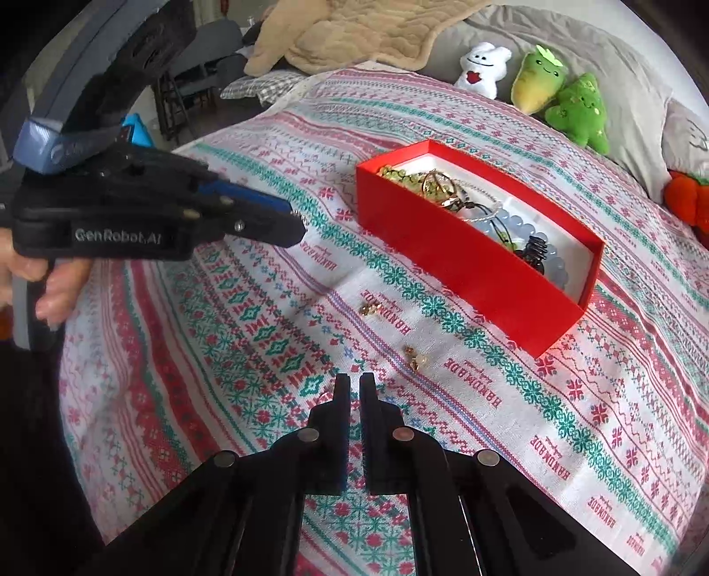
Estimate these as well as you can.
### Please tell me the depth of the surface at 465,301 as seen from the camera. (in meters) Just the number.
0.175

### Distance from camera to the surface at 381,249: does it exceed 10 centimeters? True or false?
True

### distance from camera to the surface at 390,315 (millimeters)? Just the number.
170

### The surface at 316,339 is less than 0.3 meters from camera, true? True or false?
True

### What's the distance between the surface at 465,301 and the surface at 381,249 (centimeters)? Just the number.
7.2

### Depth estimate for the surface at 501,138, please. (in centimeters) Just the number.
30.2

